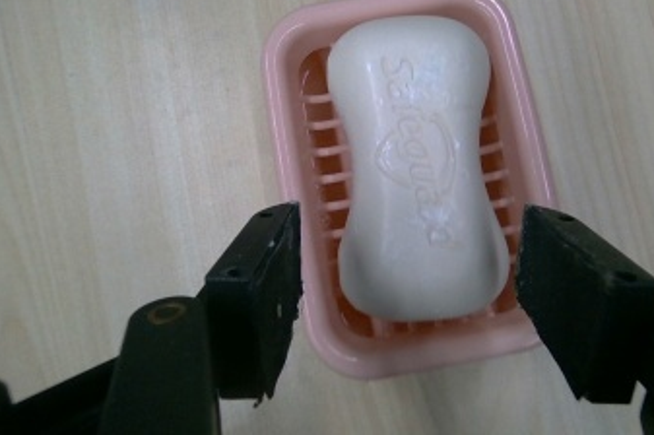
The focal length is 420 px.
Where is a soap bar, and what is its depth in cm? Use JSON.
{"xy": [424, 251], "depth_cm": 11.7}
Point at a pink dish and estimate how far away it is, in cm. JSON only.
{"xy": [373, 348], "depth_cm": 13.2}
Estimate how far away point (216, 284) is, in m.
0.07
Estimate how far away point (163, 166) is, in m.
0.17
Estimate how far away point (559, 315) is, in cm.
8.0
